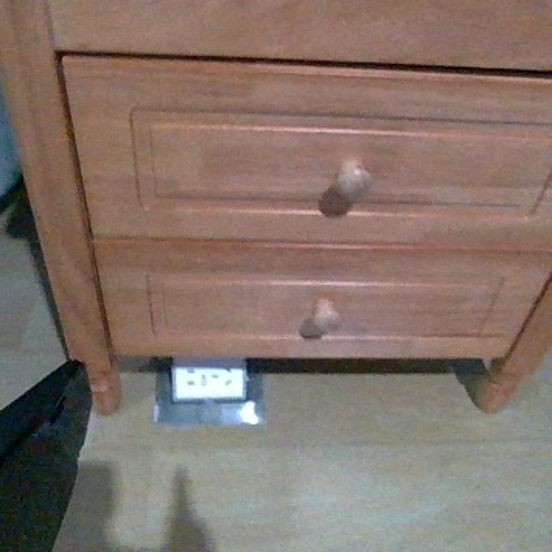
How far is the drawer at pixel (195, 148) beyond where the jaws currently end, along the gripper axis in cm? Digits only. 31
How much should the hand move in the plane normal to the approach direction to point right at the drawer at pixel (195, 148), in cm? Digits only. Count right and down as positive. [-6, 7]
